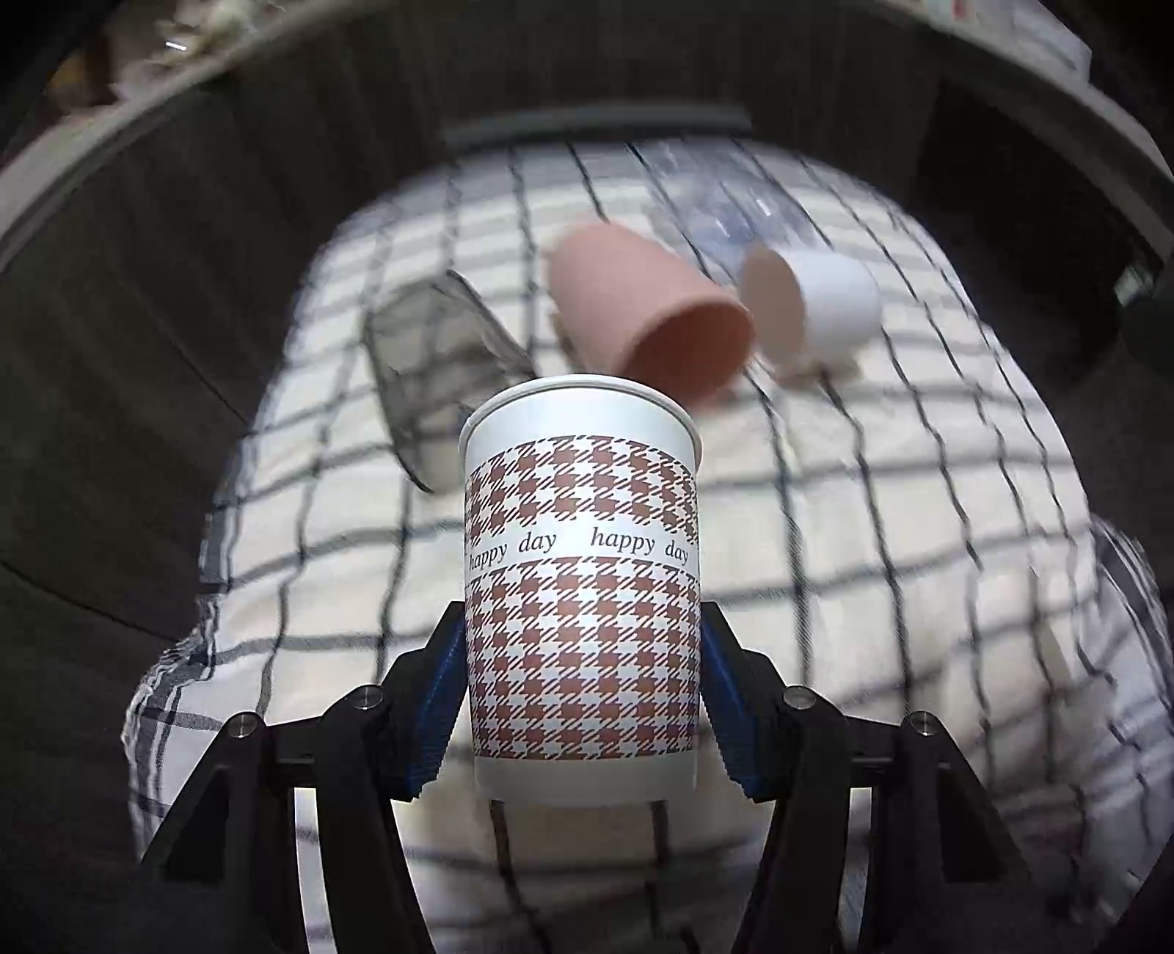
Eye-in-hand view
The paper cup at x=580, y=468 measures 2.1in across.
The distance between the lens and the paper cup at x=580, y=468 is 3.8in.
